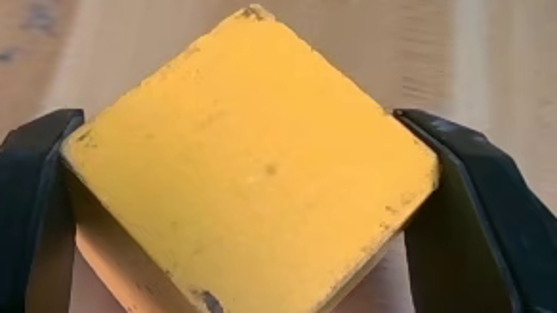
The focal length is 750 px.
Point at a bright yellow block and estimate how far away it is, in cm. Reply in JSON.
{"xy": [247, 186], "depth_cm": 9.4}
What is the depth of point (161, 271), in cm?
8.9
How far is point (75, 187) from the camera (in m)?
0.099
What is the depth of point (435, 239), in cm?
10.1
